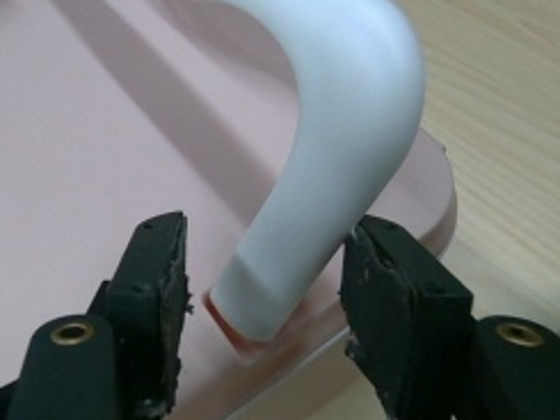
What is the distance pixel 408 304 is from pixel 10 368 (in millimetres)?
114

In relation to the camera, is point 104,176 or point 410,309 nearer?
point 410,309

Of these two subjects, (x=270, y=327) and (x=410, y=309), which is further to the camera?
(x=270, y=327)

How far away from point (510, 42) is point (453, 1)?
0.056 m

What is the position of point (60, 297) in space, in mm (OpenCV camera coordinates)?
(-68, 27, 147)

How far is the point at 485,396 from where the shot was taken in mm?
66

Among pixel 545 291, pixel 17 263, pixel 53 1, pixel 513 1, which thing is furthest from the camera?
pixel 513 1

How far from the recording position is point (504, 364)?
6.6cm

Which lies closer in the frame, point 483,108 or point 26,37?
point 26,37

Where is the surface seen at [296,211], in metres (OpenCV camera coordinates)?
(0.002, 0.000, 0.086)

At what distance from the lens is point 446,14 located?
1.257ft

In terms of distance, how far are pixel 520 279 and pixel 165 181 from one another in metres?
0.205

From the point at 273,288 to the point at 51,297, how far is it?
0.087 metres

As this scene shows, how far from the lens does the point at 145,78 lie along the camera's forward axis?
0.605 feet

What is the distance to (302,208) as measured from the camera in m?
0.085

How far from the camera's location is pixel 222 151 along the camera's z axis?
17.1cm

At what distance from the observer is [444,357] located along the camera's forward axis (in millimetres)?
75

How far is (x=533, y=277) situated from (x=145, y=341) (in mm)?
257

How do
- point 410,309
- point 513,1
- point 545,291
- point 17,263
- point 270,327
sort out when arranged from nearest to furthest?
point 410,309 < point 270,327 < point 17,263 < point 545,291 < point 513,1

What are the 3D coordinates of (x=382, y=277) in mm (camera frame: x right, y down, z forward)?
(16, 11, 83)

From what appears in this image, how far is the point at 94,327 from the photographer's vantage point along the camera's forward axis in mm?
67

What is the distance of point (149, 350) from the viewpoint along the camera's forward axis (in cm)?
7.3

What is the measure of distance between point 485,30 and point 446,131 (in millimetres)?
95
